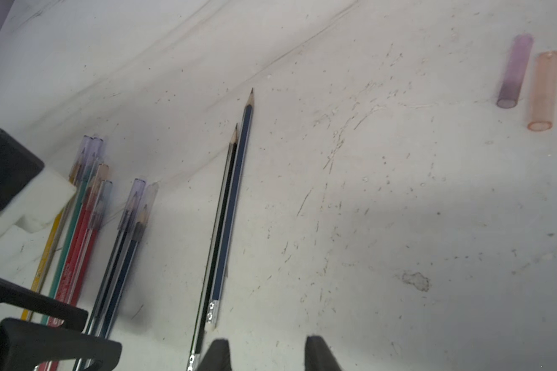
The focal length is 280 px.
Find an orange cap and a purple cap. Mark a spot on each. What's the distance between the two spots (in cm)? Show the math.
Orange cap: pixel (543, 91), depth: about 17.0 cm
Purple cap: pixel (514, 71), depth: about 18.1 cm
Offset across the image: about 1.7 cm
Depth offset = 18.1 - 17.0 = 1.1 cm
Straight-line distance = sqrt(offset across the image^2 + depth offset^2) = sqrt(1.7^2 + 1.1^2) = 2.0 cm
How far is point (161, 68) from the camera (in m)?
0.317
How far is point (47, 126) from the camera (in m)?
0.368
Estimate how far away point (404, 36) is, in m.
0.219
